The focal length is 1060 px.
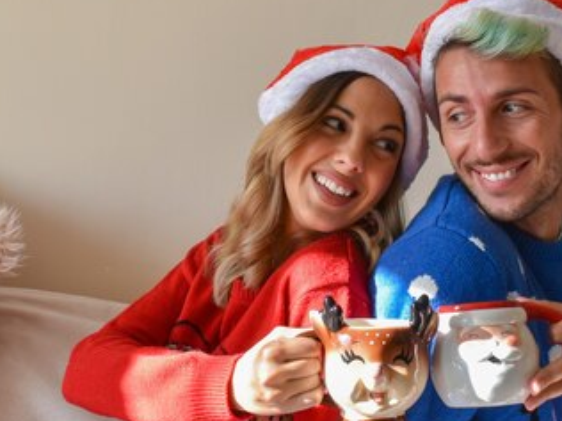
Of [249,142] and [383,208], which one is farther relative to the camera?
[249,142]

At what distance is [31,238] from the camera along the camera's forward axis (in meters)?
1.85

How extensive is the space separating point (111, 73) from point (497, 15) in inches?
33.4

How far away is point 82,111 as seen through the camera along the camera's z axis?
1.82m

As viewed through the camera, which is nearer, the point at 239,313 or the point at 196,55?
the point at 239,313

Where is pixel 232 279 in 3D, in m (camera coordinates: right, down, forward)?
(-0.06, 0.08, 1.28)

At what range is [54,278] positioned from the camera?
6.11ft

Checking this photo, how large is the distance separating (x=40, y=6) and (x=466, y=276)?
105 centimetres

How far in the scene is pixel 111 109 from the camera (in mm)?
1815

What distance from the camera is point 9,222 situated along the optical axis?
5.45ft

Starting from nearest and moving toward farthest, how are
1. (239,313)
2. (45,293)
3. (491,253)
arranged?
1. (491,253)
2. (239,313)
3. (45,293)

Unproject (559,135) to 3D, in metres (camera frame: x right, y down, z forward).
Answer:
(0.31, -0.08, 1.17)

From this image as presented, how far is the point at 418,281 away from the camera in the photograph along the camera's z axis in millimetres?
1018

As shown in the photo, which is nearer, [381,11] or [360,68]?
[360,68]

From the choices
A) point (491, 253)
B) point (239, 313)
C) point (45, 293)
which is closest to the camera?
point (491, 253)

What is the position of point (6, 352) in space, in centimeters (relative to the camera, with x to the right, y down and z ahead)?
(-42, 22, 165)

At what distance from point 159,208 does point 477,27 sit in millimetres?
841

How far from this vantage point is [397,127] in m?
1.25

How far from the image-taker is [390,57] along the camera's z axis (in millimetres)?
1238

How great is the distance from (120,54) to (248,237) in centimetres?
64

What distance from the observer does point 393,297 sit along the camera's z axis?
1.04 metres

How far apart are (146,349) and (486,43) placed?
0.52 m

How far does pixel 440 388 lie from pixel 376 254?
0.32 metres
